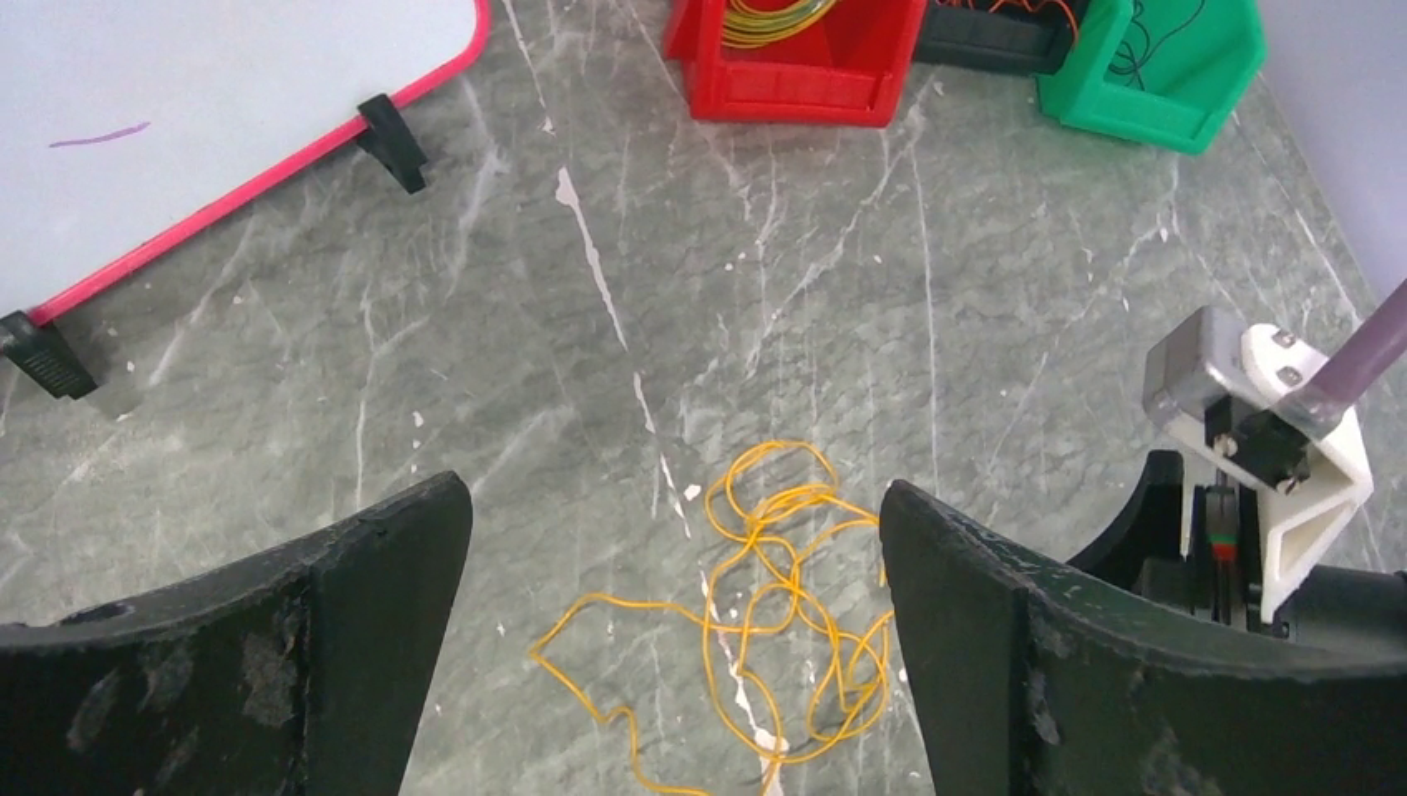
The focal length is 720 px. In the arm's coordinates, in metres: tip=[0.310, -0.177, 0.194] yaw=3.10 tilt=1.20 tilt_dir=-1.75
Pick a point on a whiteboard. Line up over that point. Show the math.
Whiteboard: pixel (178, 98)
Going straight down, the gripper lands at: (551, 554)
Error right in the picture ≈ -0.154 m
Error up in the picture ≈ 0.153 m
Picture right, in the arm's axes = (cos(yaw), sin(yaw)) = (cos(3.10), sin(3.10)) = (-0.999, 0.042)
Picture up, in the arm's axes = (-sin(yaw), cos(yaw)) = (-0.042, -0.999)
Move = error right × picture right + error up × picture up = -0.154 × (-0.999, 0.042) + 0.153 × (-0.042, -0.999) = (0.147, -0.159) m
Target = tip + move = (0.310, -0.177) + (0.147, -0.159) = (0.457, -0.336) m
Length of the move = √(0.147² + (-0.159)²) = 0.217 m
Lined up already (within 0.02 m)? 0.217 ≥ 0.02, so no
